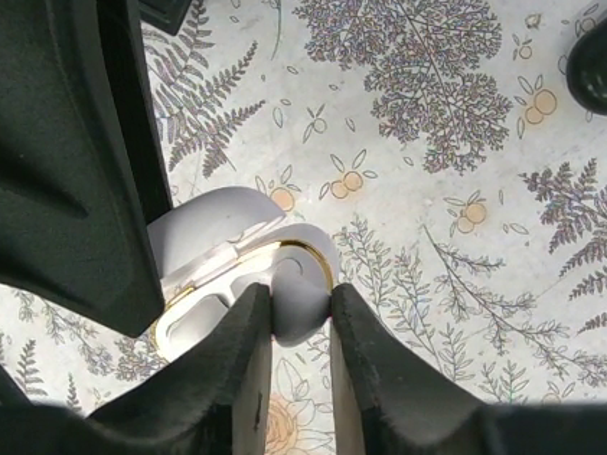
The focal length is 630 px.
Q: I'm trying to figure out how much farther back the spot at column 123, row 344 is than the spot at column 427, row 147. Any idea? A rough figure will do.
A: Roughly 51 mm.
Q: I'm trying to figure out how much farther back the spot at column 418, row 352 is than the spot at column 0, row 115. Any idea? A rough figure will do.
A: Roughly 207 mm.
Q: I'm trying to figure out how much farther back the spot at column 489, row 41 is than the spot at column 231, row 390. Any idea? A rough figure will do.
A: Roughly 200 mm.
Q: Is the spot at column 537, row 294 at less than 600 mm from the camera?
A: Yes.
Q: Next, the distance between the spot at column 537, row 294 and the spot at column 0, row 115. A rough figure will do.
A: Roughly 261 mm.
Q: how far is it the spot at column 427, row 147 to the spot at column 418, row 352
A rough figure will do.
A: Roughly 105 mm.
